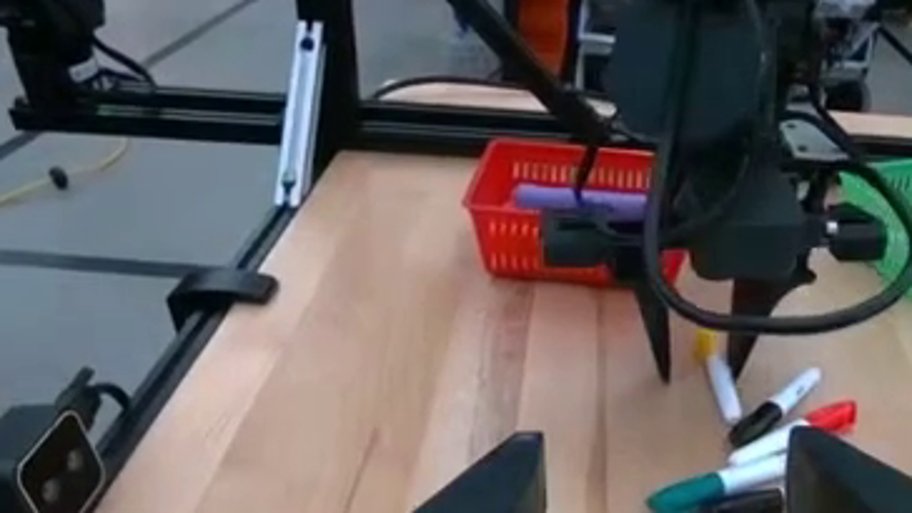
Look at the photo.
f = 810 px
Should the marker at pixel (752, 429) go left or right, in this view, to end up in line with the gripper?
left
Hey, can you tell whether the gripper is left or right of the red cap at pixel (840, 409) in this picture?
left
